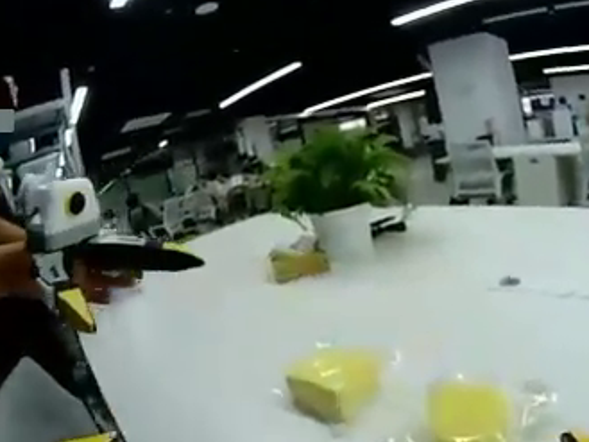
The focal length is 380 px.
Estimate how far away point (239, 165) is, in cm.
543.0
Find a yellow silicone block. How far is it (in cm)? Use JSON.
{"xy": [332, 383], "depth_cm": 38.4}
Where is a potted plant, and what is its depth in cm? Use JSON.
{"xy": [341, 174], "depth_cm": 84.1}
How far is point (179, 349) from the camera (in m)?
0.631
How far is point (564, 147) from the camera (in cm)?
269.5
